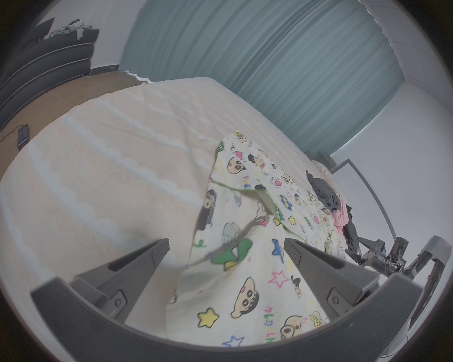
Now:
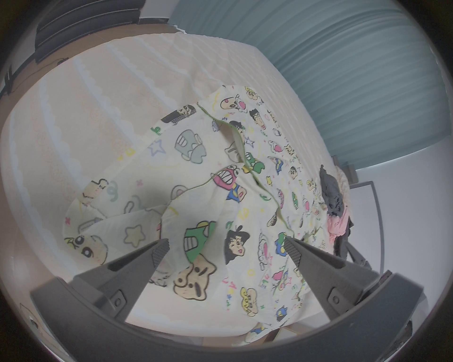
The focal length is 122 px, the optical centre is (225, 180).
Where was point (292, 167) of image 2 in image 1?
[295, 194]
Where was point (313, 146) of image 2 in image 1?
[293, 157]
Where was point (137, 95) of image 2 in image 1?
[147, 201]
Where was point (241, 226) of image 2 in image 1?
[292, 276]
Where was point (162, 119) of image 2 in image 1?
[198, 227]
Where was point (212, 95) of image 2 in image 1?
[217, 163]
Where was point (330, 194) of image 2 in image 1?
[325, 195]
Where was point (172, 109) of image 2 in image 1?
[198, 206]
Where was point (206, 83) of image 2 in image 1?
[203, 149]
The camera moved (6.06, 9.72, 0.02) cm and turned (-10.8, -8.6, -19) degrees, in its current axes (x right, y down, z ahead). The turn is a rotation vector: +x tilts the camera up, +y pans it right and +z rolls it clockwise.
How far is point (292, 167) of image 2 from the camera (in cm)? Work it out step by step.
Match in image 1: (295, 194)
Lens distortion: too large to triangulate
Depth ≈ 33.1 cm
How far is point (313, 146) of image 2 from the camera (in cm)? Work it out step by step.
Match in image 1: (293, 157)
Lens distortion: too large to triangulate
Depth ≈ 60.2 cm
